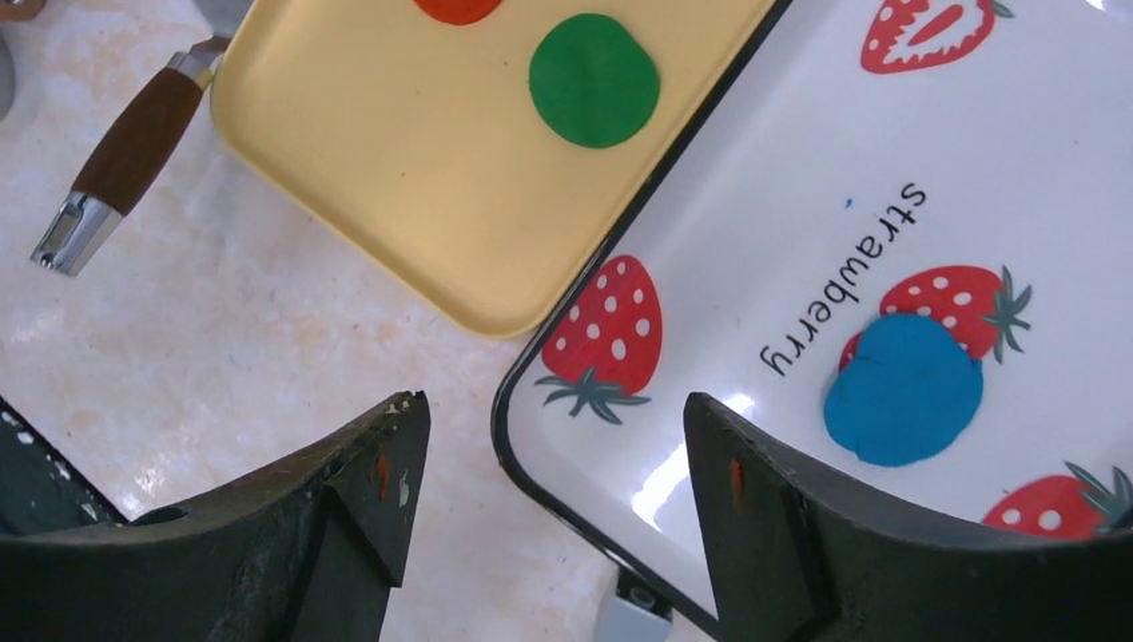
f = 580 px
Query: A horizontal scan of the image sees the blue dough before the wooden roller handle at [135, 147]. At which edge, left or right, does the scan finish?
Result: Left
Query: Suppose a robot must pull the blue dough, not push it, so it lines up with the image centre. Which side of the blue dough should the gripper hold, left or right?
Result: Left
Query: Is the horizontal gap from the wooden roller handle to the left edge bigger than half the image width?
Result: No
